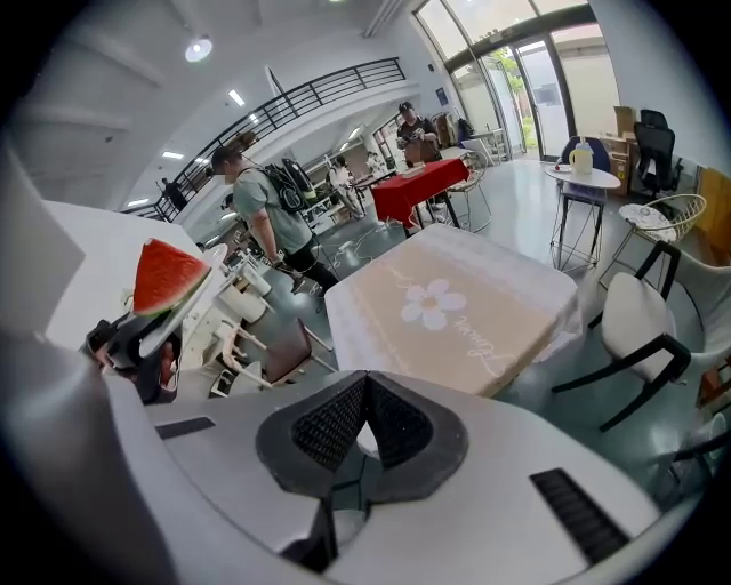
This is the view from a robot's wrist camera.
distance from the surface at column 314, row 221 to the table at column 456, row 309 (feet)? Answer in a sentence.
Going straight from the surface at column 314, row 221 to the table at column 456, row 309 covers 15.5 ft.
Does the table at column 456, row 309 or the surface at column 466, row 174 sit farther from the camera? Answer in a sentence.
Of the table at column 456, row 309 and the surface at column 466, row 174, the more remote from the camera is the surface at column 466, row 174.
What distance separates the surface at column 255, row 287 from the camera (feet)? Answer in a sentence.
From the viewpoint of this photo, the surface at column 255, row 287 is 9.3 ft away.
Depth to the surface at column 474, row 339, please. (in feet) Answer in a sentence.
The image puts the surface at column 474, row 339 at a depth of 1.1 ft.
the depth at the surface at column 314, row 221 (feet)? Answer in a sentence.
In this image, the depth of the surface at column 314, row 221 is roughly 14.6 ft.
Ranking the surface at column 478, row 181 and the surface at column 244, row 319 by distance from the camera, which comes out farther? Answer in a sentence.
Checking the surface at column 478, row 181 against the surface at column 244, row 319, the farther from the camera turns out to be the surface at column 244, row 319.
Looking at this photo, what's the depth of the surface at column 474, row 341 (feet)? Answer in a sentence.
The surface at column 474, row 341 sits 1.1 ft from the camera.
